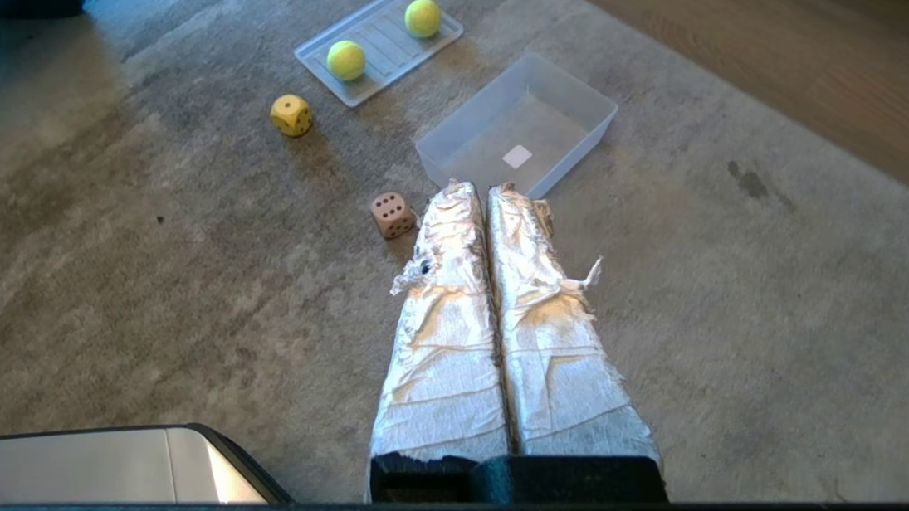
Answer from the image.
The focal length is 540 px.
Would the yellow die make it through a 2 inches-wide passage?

no

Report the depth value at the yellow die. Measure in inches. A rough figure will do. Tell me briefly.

34 inches from the camera.

